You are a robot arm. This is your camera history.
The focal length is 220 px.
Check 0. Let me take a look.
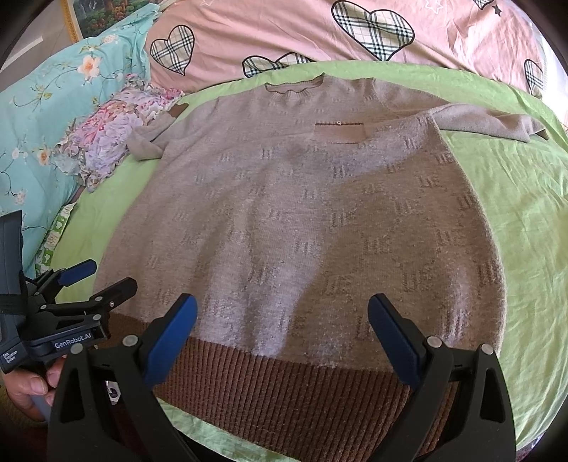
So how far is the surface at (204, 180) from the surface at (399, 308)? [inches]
Roughly 11.1 inches
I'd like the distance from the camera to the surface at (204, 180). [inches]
Roughly 11.5 inches
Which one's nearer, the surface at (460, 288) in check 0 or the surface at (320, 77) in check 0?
The surface at (460, 288) in check 0
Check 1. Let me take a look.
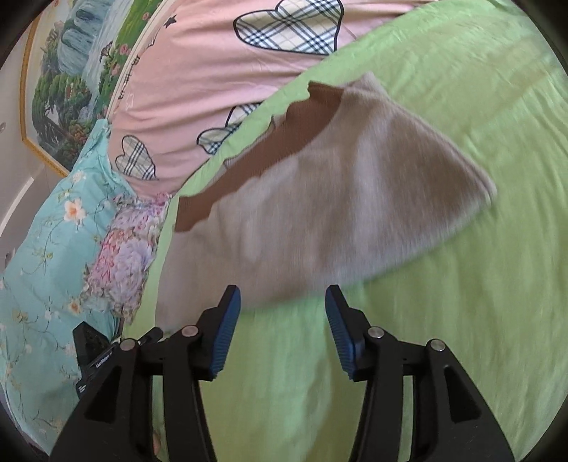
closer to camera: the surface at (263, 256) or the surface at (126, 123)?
The surface at (263, 256)
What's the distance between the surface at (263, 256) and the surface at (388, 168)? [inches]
Roughly 5.5 inches
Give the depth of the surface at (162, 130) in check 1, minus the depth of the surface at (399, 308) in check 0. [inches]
13.1 inches
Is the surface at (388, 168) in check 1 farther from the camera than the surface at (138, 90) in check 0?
No
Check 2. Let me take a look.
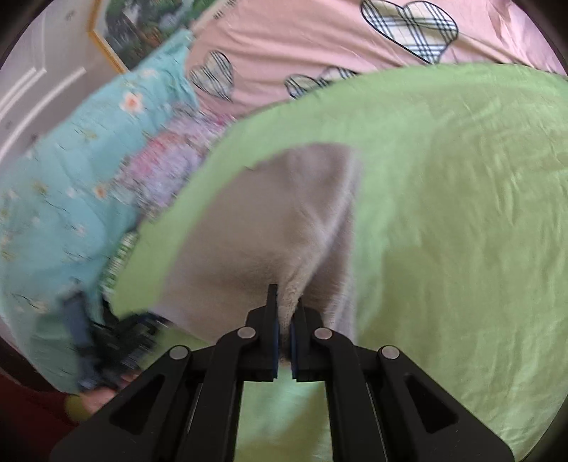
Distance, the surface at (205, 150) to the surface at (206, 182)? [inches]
Roughly 7.9 inches
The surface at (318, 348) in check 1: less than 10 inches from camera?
Yes
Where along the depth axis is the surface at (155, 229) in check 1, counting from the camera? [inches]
Roughly 25.0 inches
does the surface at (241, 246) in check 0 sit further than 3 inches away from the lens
Yes
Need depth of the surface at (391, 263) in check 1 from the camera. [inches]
Roughly 5.1 inches
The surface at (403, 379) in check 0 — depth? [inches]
Roughly 2.5 inches
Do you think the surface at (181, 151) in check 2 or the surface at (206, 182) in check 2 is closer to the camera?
The surface at (206, 182) in check 2
